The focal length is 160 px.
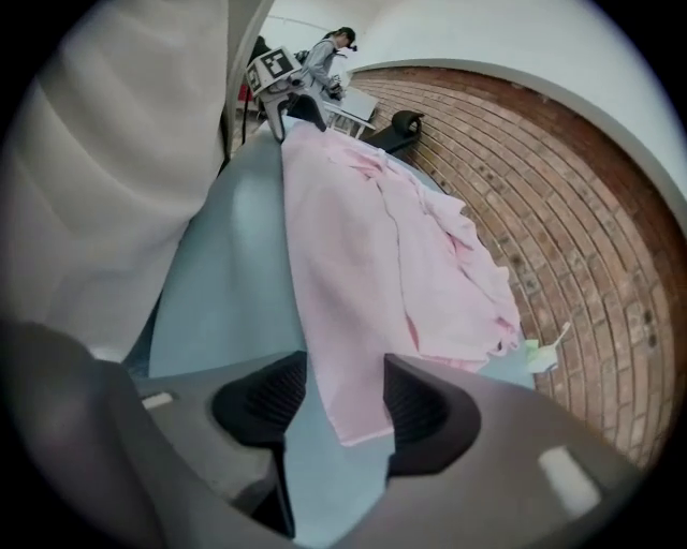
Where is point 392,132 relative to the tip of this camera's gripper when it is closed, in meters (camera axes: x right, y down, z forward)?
(0.312, -0.961, 0.720)

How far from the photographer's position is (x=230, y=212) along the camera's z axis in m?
0.15

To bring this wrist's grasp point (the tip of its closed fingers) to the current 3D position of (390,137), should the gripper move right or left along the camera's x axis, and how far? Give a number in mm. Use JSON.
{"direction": "right", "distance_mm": 280}

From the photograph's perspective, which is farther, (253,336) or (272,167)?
(272,167)

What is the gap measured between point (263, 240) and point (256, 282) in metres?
0.05

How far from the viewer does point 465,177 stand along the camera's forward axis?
581 millimetres

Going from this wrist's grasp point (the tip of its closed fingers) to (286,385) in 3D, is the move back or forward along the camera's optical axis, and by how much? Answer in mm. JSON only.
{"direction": "back", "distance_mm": 36}

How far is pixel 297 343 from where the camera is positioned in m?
0.12

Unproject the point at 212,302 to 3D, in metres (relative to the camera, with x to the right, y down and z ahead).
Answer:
(-0.106, 0.024, 0.107)

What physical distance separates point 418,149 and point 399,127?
0.616ft

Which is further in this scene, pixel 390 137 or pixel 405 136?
pixel 390 137

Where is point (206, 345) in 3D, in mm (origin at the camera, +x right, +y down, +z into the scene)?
(-101, 53, 91)

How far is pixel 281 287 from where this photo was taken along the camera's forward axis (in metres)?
0.14

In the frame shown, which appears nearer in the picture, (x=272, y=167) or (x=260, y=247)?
(x=260, y=247)

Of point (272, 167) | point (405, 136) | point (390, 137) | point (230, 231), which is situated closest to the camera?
point (230, 231)

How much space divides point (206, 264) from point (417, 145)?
1225 millimetres

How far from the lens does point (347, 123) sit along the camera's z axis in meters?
1.24

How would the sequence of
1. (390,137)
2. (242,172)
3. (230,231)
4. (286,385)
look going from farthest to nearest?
(390,137)
(242,172)
(230,231)
(286,385)

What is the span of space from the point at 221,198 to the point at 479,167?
2.957ft

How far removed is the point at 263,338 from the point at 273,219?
129 mm

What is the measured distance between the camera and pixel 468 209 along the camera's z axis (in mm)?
582

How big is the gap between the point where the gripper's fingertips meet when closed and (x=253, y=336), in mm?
63

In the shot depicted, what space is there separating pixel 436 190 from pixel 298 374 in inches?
32.61

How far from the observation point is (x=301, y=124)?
0.881ft

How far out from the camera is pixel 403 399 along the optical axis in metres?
0.07

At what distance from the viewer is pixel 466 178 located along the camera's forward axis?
1.894 feet

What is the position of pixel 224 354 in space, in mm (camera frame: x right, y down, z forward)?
(-87, 59, 94)
